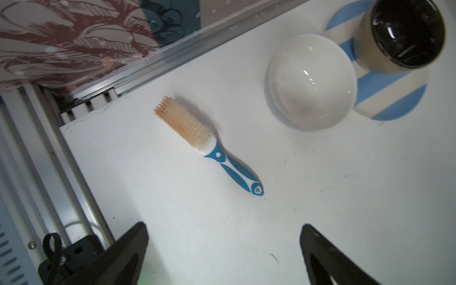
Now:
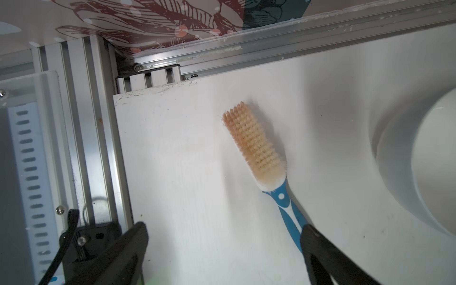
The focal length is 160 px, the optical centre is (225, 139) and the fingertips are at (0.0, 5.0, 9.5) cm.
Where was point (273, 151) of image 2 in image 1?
[198, 123]
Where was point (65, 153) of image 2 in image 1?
[24, 193]
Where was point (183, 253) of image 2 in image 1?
[159, 233]
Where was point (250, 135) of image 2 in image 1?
[178, 117]
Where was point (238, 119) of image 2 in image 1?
[166, 109]
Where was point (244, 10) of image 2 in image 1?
[153, 33]
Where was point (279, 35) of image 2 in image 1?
[190, 44]
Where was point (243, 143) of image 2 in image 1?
[175, 124]
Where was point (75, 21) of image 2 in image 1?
[6, 76]
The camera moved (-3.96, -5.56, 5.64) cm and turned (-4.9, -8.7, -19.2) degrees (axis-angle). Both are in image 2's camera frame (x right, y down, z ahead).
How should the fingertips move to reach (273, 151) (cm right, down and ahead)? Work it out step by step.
Match in image 1: (198, 123)
Lens distortion: small
Corrected for the turn = (198, 123) rotated by (4.9, 8.7, 19.2) degrees = (231, 105)
Shift in y = 105 - 151 = -46 px
Pixels from centre = 105 - 139 = -34 px
Depth = (focal length * move down - pixels from centre * move ahead) / shift = (160 * (-5.56) - (-34) * 5.64) / (-46) = (-889.6 - (-191.76)) / (-46) = -697.84 / (-46) = 15.2 cm
Right of the camera = (x - centre x) * depth / focal length = (273 - 225) * 15.2 / 160 = 4.6 cm
Down from the camera = (y - centre y) * depth / focal length = (151 - 139) * 15.2 / 160 = 1.1 cm
Offset = (right, down, depth) - fingertips = (4.6, 1.1, 15.2) - (0.0, 5.0, 9.5) = (4.6, -3.9, 5.7) cm
Between the fingers? no
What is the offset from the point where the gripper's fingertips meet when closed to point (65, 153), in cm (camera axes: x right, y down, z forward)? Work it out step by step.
Match in image 1: (24, 193)
Lens distortion: small, but non-square pixels can throw off triangulation
Depth: about 20.0 cm
Right of the camera = (x - centre x) * depth / focal length = (65 - 225) * 20.0 / 160 = -20.0 cm
Down from the camera = (y - centre y) * depth / focal length = (153 - 139) * 20.0 / 160 = 1.8 cm
Offset = (right, down, depth) - fingertips = (-20.0, 1.8, 20.0) - (0.0, 5.0, 9.5) = (-20.0, -3.2, 10.5) cm
Between the fingers? no
